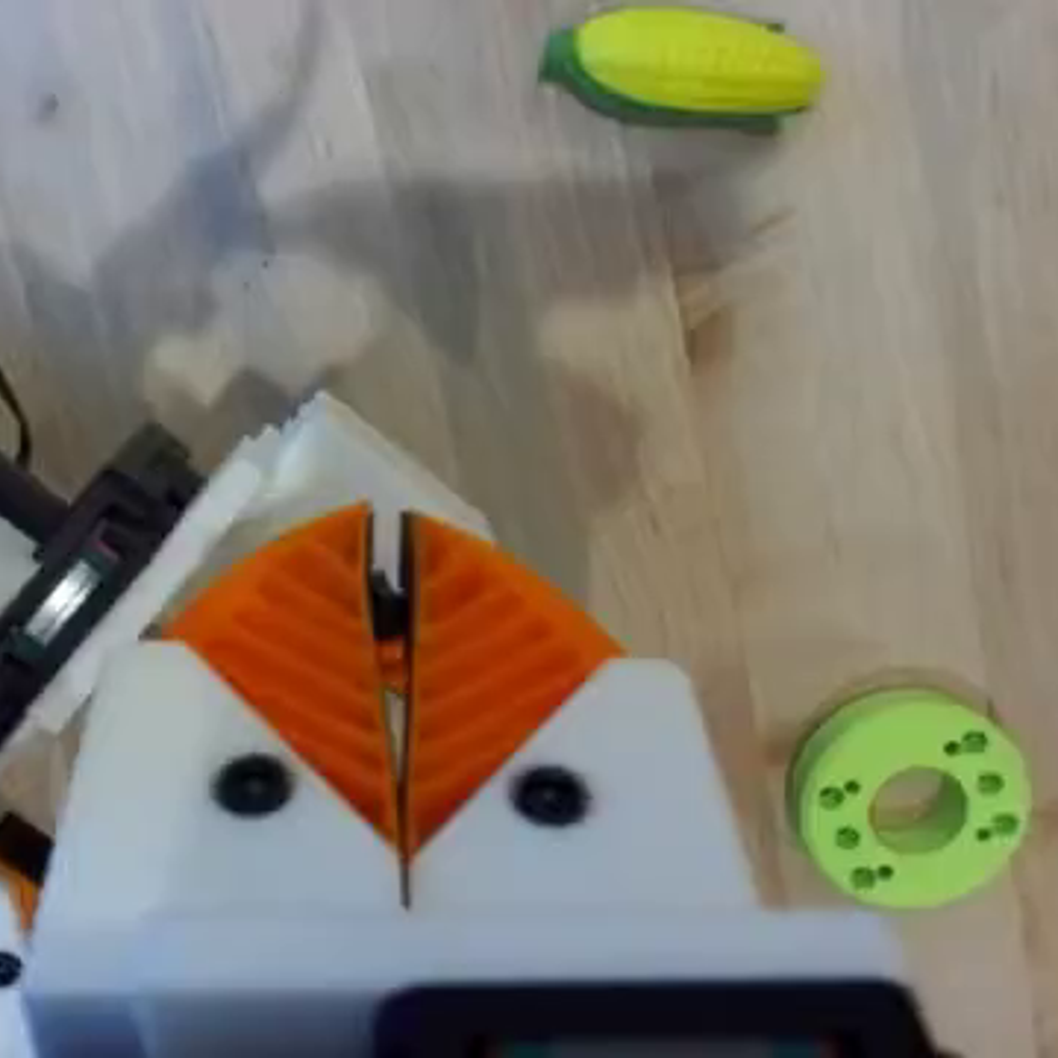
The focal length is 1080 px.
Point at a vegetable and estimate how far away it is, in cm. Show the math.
Pixel: (683, 69)
Edges: (542, 59), (824, 76)
Apparent span = sqrt((824 - 542)^2 + (76 - 59)^2) = 283 px
Physical span ≈ 9.1 cm
Depth = focal length * physical span / apparent span = 1080 * 9.1 / 283 = 34.7 cm
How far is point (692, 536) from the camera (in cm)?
41.0
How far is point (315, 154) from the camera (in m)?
0.378
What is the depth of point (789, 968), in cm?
9.7
